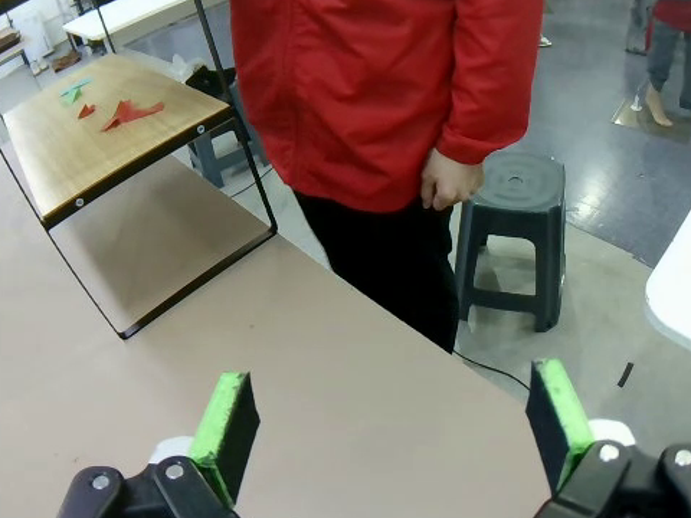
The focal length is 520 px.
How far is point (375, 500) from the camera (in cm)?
33.4
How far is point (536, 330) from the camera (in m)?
1.398
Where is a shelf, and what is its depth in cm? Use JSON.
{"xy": [97, 147], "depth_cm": 45.6}
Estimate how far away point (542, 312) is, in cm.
136.8
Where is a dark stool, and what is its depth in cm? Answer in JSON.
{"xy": [514, 232], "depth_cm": 128.7}
